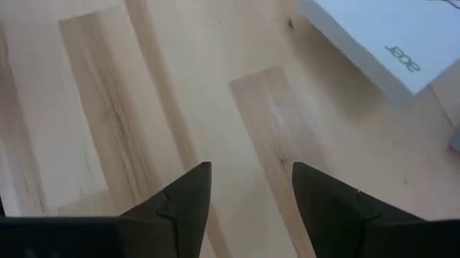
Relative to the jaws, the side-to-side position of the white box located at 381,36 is 7 cm to the right.
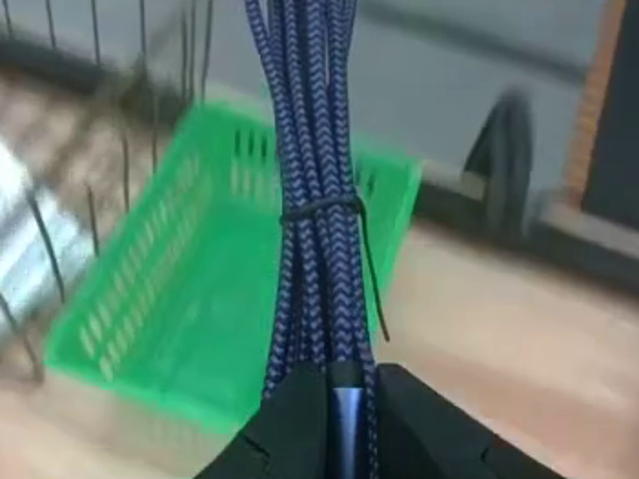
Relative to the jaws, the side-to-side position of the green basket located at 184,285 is 6 cm to the left.
